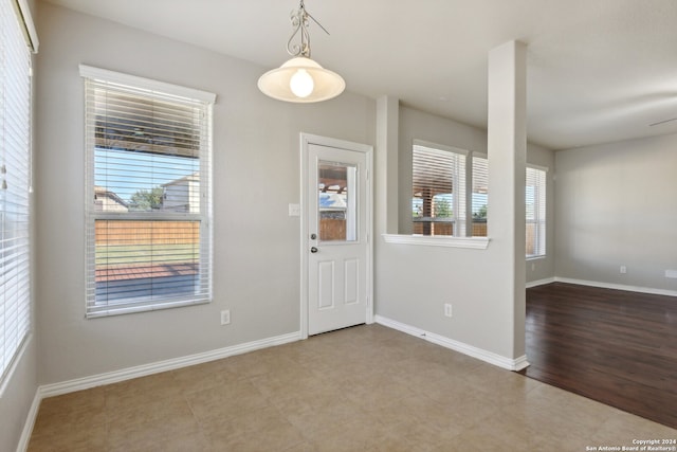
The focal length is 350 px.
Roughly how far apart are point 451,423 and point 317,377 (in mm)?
1034

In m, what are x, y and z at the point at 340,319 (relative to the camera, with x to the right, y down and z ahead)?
(0.02, 1.03, 3.83)

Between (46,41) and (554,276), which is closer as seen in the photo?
(46,41)

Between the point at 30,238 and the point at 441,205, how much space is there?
4.50 meters

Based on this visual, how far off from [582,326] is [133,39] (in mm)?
5272

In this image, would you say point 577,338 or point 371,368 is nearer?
point 371,368

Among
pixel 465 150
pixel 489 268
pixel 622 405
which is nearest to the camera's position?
pixel 622 405

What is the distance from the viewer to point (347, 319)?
3898 mm

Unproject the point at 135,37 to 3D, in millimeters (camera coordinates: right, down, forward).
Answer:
(-1558, -1448, 2658)

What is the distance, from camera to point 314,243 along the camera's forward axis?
3623mm

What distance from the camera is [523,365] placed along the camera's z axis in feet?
9.40

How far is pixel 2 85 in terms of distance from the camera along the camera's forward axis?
151 centimetres

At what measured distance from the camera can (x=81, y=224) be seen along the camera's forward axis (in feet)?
8.09

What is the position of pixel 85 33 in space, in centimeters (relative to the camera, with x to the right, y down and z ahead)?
(-181, -138, 247)

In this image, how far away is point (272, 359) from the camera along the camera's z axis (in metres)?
3.03

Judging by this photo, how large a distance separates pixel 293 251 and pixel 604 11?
3084 mm

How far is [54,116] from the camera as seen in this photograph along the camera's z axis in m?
2.37

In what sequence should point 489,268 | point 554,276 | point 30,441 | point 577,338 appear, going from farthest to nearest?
point 554,276
point 577,338
point 489,268
point 30,441

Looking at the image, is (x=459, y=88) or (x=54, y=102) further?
(x=459, y=88)

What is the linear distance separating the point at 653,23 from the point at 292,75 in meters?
2.79

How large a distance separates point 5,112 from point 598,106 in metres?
5.65

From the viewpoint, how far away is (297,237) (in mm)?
3504

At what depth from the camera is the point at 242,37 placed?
278 cm
